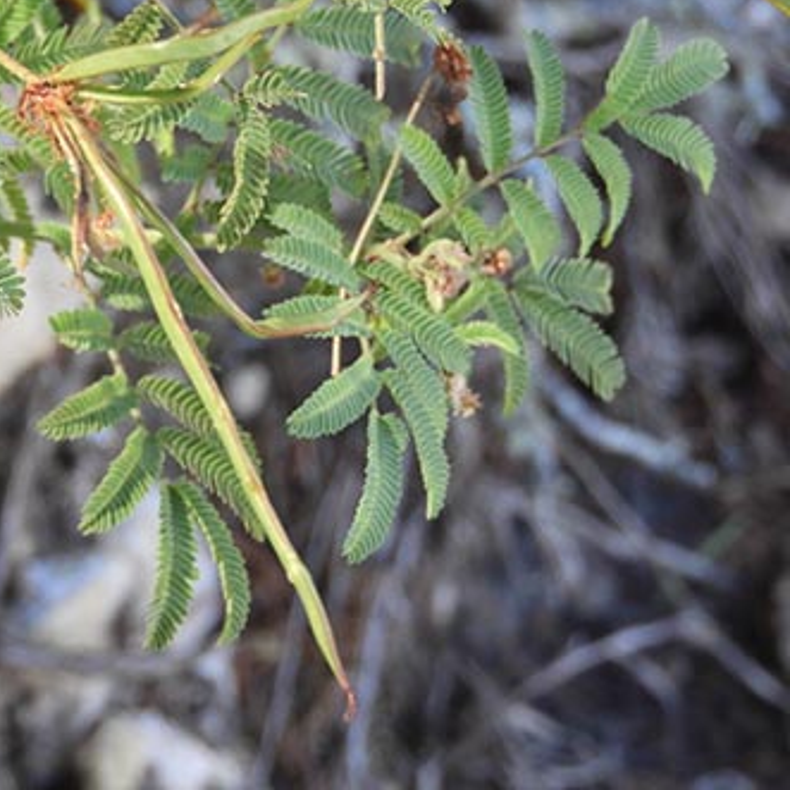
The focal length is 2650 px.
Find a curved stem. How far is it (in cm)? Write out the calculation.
Position in the image: (208, 392)
Endpoints: (75, 120), (352, 717)
Size in the image = √((352 - 75)² + (717 - 120)²) = 658 px
True size ≈ 9.2 cm
Depth = focal length · true size / size in the image = 2650 · 9.2 / 658 = 37.1 cm
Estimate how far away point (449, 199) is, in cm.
42.8
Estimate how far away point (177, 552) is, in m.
0.421
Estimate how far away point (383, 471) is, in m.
0.401
